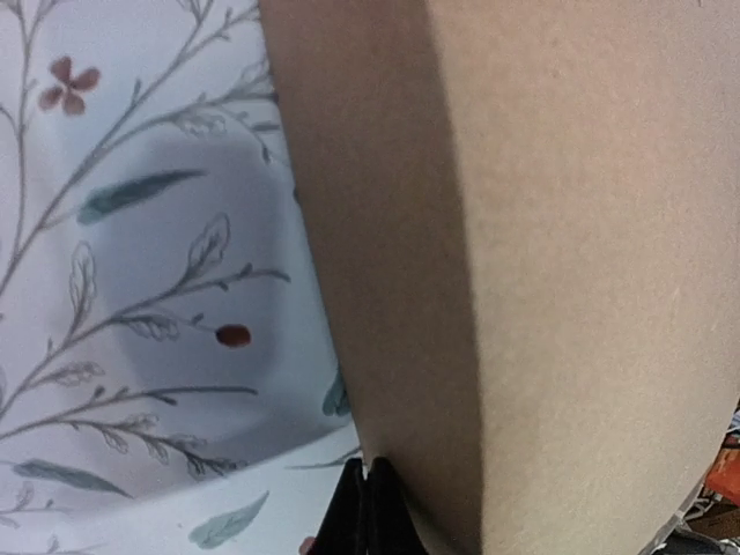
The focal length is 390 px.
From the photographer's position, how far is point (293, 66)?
0.227 ft

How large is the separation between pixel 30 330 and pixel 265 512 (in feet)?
0.28

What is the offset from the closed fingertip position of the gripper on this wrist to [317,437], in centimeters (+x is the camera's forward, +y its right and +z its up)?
(1.2, -1.4, 0.6)

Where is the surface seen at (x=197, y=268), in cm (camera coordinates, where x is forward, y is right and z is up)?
(8.2, -3.8, 0.1)

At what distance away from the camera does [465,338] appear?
5.2 centimetres

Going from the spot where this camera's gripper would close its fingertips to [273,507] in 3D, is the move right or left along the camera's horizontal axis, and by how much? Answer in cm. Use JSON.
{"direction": "left", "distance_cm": 2.9}

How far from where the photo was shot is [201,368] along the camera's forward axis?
8.7 centimetres

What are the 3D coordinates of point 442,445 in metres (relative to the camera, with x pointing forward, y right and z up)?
(0.065, 0.014, -0.031)

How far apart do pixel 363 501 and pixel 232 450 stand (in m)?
0.04

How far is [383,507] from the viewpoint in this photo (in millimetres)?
69

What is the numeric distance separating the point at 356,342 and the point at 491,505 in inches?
1.74

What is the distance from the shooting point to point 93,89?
0.210ft

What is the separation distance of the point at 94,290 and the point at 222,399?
41mm

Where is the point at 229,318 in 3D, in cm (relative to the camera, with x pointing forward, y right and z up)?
(8.8, -3.2, -1.1)

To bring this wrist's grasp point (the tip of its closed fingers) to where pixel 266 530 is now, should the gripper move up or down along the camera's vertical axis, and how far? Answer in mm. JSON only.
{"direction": "down", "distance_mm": 30}

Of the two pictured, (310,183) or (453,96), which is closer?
(453,96)

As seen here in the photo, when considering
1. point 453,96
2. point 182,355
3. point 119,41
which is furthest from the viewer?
point 182,355

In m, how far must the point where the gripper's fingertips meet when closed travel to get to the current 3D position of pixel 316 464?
0.02

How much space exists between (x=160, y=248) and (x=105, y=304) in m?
0.02

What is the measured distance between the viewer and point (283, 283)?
0.09 metres

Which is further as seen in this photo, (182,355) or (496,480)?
(182,355)

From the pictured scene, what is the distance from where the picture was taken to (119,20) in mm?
62

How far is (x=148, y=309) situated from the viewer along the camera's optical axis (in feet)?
0.26

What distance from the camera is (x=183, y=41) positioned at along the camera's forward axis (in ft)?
0.23

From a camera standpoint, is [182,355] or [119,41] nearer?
[119,41]

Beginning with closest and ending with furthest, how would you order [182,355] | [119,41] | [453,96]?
1. [453,96]
2. [119,41]
3. [182,355]

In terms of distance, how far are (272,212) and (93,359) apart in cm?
5.5
